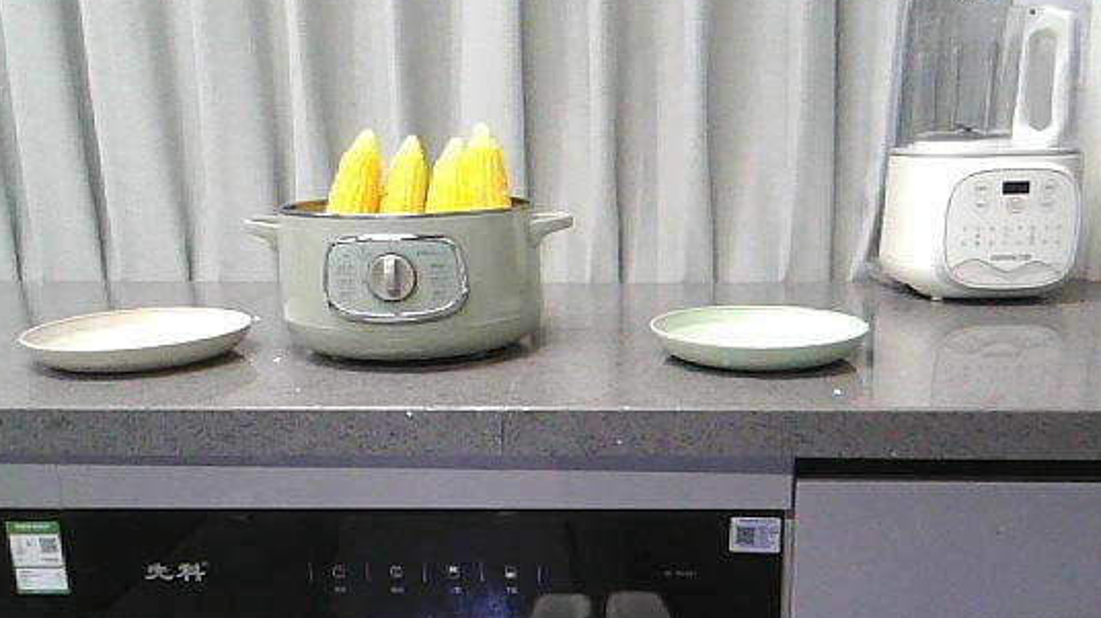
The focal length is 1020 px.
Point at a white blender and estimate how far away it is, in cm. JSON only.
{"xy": [982, 171], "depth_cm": 113.5}
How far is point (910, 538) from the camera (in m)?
0.811
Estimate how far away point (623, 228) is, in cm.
139.0
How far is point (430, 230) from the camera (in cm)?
86.7
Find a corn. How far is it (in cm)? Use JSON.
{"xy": [358, 185], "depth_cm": 100.0}
